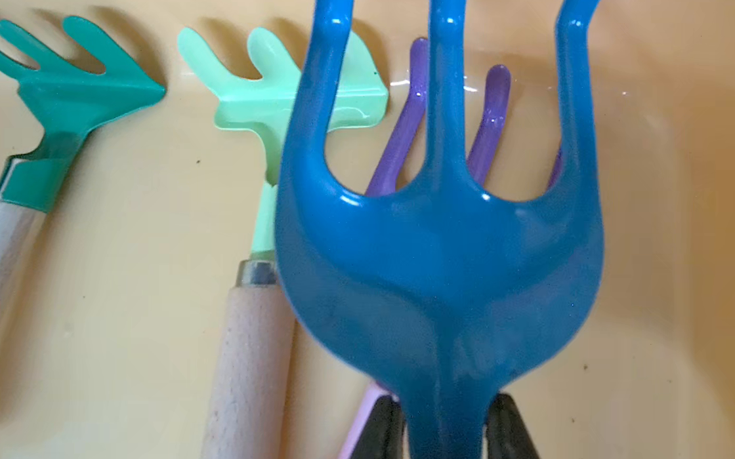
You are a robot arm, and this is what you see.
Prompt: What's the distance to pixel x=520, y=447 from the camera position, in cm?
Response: around 7.8 cm

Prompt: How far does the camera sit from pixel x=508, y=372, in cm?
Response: around 8.7 cm

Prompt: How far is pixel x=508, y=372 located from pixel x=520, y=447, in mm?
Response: around 13 mm

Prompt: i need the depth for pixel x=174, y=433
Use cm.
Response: around 18.0 cm

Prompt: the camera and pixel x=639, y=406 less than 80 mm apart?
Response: no

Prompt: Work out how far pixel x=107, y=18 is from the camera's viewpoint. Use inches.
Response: around 7.1 in

